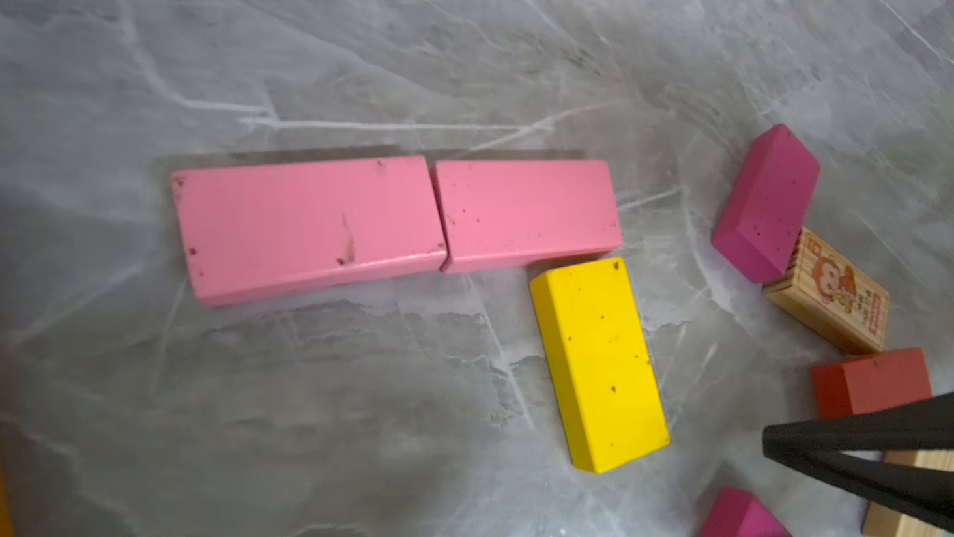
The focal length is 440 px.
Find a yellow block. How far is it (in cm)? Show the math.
Position in the image: (599, 363)
Edge pixels: (552, 377), (648, 354)
Size in the image = √((648 − 552)² + (377 − 354)²) = 99 px
True size ≈ 3.3 cm
Depth = focal length × true size ÷ size in the image = 440 × 3.3 ÷ 99 = 14.7 cm
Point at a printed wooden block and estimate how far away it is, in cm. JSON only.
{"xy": [829, 288], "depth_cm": 18.7}
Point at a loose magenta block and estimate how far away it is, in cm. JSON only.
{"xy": [764, 207], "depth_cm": 17.8}
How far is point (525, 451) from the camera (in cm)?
14.0
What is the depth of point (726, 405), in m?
0.174
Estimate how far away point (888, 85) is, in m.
0.259
